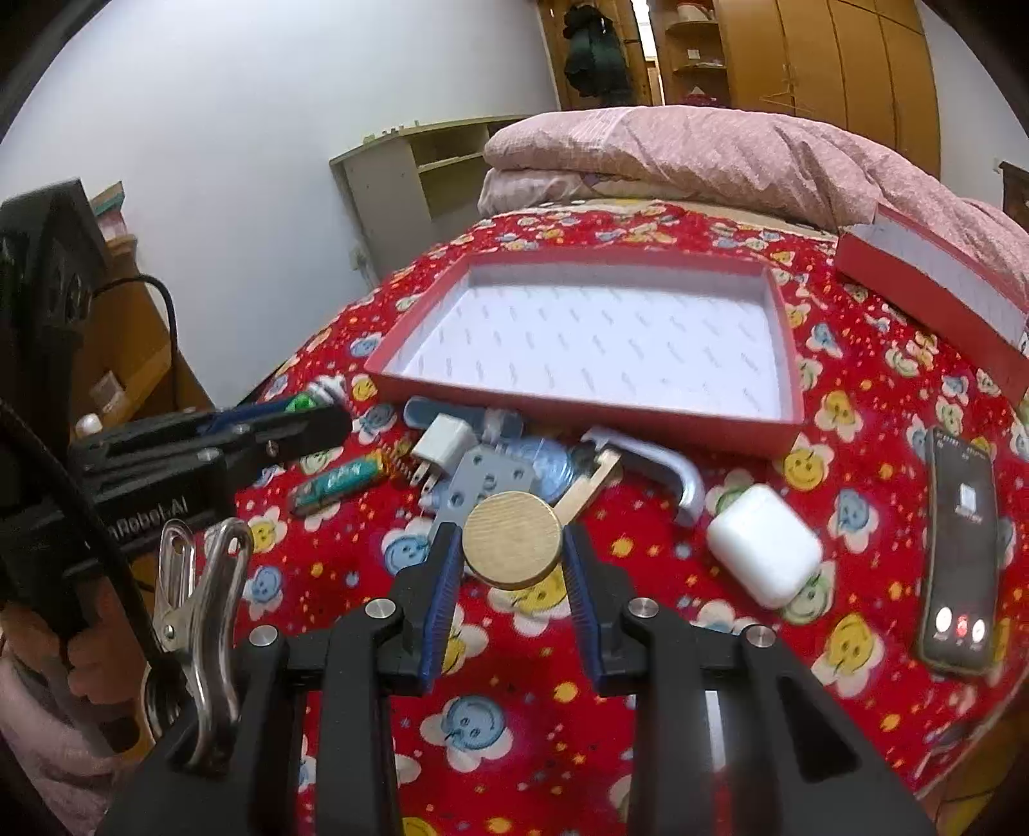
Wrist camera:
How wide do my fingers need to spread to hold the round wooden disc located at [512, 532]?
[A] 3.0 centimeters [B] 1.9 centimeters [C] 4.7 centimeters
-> [A] 3.0 centimeters
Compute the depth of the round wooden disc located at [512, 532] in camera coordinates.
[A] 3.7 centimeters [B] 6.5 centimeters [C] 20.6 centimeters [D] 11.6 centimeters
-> [D] 11.6 centimeters
